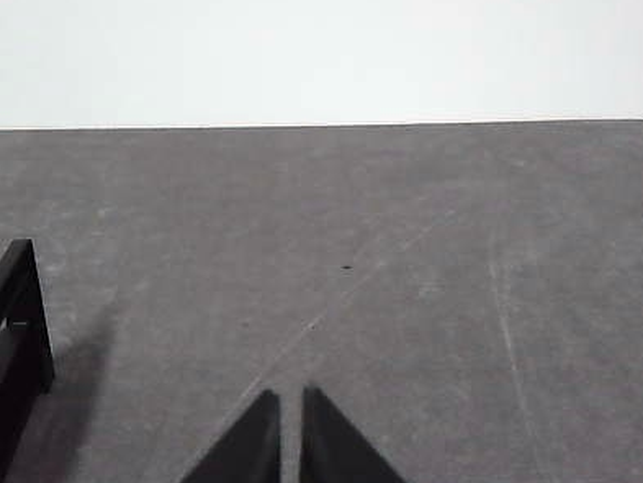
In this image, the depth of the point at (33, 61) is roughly 68.4 centimeters.
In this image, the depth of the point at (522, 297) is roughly 45.2 centimeters.
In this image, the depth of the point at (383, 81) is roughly 72.3 centimeters.
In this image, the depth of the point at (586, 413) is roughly 35.7 centimeters.
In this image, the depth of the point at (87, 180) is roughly 60.0 centimeters.
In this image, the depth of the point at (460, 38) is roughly 71.2 centimeters.
